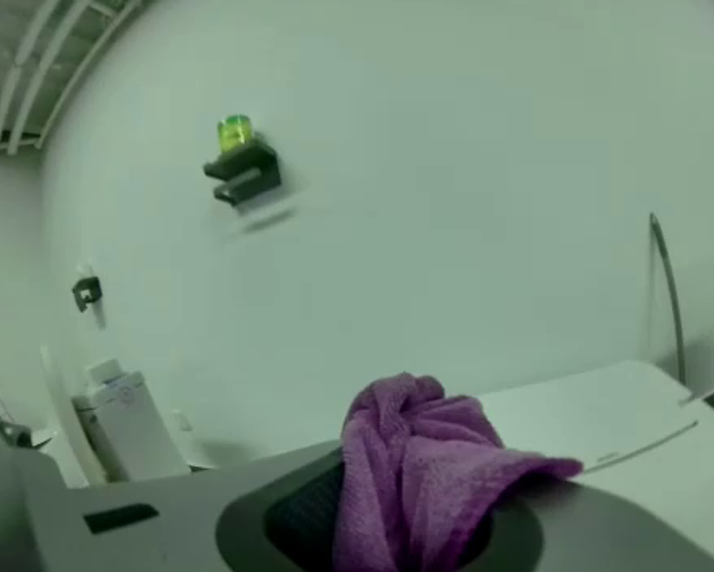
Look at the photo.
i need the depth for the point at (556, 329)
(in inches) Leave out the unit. 19.8
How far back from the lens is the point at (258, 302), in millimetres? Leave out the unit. 699
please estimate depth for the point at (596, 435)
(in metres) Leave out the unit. 0.196
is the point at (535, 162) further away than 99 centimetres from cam no
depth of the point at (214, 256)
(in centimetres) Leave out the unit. 72.1
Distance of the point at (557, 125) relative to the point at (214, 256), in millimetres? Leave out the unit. 1010
